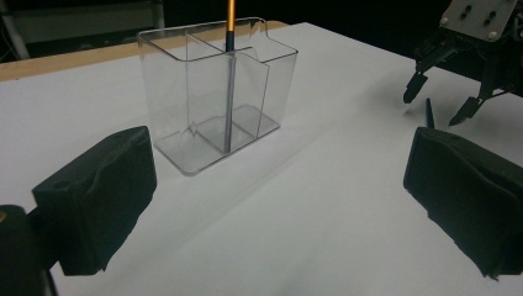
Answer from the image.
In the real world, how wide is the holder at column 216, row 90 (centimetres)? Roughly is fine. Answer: Approx. 13 centimetres
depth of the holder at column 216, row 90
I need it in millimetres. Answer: Approx. 196 millimetres
